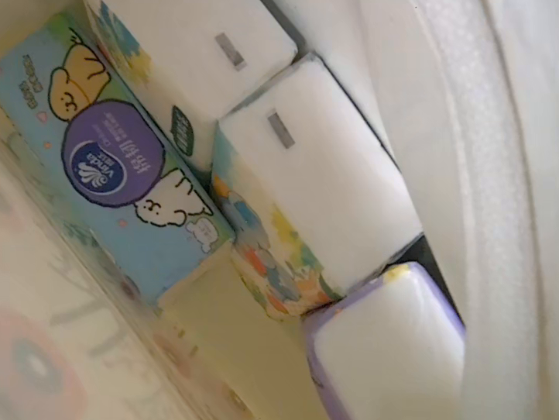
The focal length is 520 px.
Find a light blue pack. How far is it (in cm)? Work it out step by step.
Pixel: (99, 148)
Endpoints: (19, 45), (188, 277)
Span in the image = √((188 − 19)² + (277 − 45)²) = 287 px
Real span ≈ 13.3 cm
Depth = focal length × real span ÷ span in the image = 520 × 13.3 ÷ 287 = 24.1 cm
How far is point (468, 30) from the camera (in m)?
0.096
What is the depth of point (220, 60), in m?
0.199
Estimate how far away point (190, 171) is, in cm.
25.6
